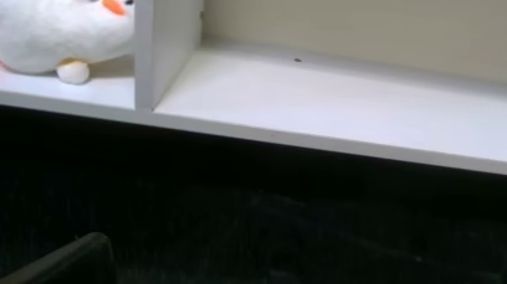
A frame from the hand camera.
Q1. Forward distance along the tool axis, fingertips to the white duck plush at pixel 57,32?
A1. 0.223 metres

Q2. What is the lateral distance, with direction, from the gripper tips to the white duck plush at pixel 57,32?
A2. left by 0.194 metres

